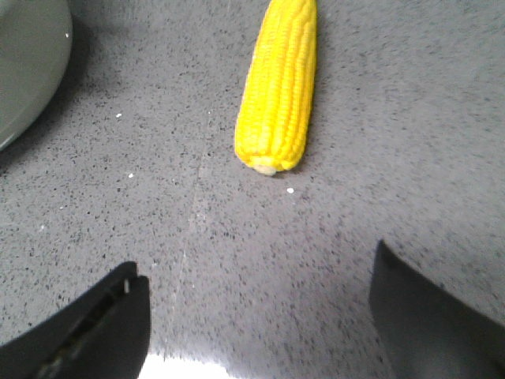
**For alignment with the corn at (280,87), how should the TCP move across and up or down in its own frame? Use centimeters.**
1.7 centimeters right, 3.6 centimeters up

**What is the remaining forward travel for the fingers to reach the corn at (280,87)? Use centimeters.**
18.2 centimeters

